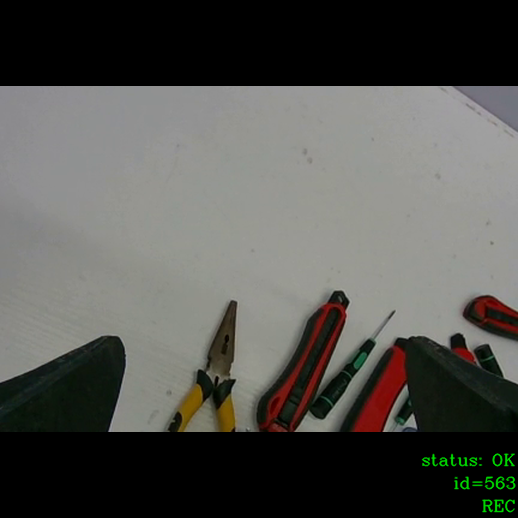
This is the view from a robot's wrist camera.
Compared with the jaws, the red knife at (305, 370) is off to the right.
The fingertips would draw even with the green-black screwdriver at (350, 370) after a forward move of 0.14m.
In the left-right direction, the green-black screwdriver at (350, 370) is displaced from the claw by 0.07m to the right.
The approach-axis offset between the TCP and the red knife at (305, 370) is 0.13m.
